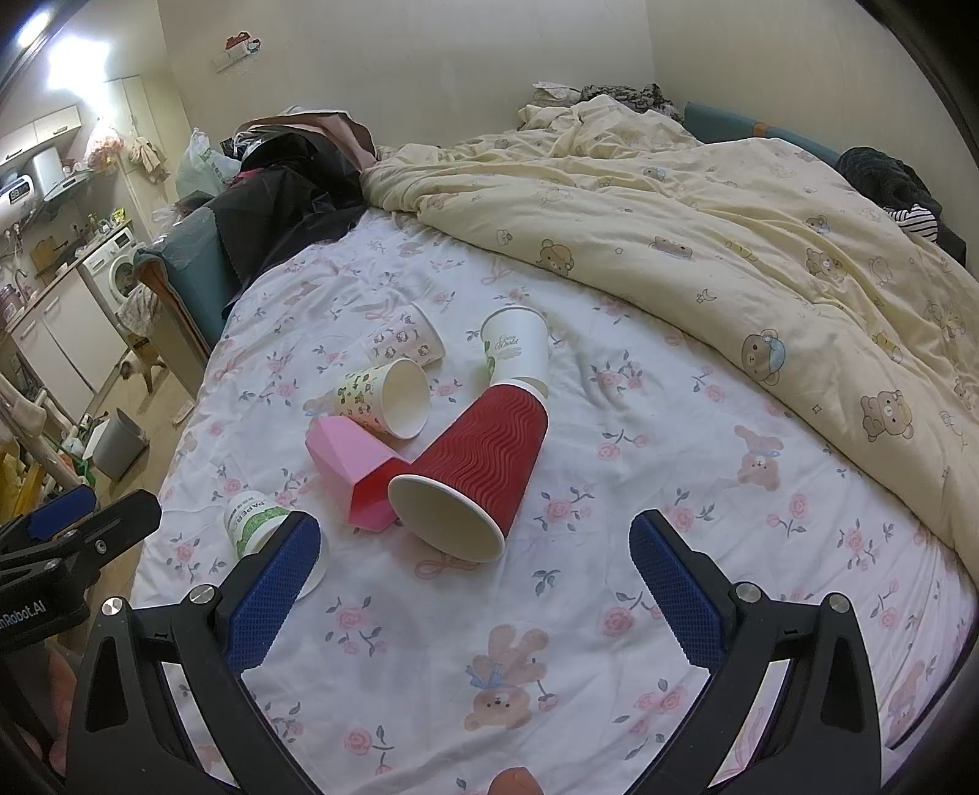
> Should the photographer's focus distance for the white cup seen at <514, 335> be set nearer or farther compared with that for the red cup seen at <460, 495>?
farther
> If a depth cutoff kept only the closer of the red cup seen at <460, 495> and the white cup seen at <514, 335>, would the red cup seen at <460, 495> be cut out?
no
